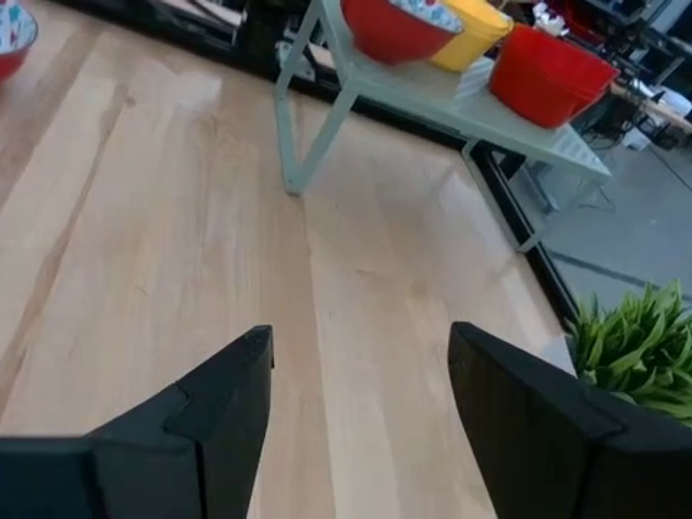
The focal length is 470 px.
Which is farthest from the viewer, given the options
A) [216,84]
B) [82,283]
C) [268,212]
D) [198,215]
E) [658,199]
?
[658,199]

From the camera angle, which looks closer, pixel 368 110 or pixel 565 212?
pixel 565 212

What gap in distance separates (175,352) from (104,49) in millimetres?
378

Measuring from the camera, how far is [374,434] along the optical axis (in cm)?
32.1

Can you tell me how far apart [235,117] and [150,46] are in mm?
145

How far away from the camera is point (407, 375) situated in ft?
1.220

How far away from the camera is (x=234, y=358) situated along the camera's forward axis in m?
0.083

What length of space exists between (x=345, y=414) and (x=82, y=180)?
10.57 inches

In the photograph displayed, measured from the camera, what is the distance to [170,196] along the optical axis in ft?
1.255

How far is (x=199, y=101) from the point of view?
50.1 cm

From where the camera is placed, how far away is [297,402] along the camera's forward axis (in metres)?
0.310

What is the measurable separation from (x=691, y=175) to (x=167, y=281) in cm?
585.9

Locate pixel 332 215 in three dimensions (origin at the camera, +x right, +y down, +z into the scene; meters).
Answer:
(-0.015, -0.044, 0.470)

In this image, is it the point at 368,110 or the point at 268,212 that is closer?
the point at 268,212

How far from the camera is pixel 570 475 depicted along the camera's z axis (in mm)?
65

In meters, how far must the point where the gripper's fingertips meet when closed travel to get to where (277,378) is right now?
0.221

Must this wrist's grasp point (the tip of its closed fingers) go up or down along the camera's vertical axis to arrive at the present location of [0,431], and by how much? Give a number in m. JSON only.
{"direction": "down", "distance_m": 0.068}

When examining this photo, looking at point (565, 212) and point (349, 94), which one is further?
point (565, 212)

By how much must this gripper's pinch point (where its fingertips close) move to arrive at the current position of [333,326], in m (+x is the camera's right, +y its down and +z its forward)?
(-0.013, 0.034, 0.262)

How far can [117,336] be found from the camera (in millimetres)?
281

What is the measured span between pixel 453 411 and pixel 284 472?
15.3 centimetres

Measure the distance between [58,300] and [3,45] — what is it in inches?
10.25

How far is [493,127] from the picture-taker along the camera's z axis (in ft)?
1.467

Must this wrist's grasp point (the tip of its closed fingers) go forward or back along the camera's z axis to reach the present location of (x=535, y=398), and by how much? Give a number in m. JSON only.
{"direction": "back", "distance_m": 0.037}

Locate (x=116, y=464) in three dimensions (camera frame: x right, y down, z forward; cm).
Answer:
(-1.9, 1.7, 3.7)

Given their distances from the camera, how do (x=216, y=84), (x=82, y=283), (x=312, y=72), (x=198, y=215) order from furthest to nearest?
(x=312, y=72) → (x=216, y=84) → (x=198, y=215) → (x=82, y=283)

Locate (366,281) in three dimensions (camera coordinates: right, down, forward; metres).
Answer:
(0.018, 0.020, 0.426)
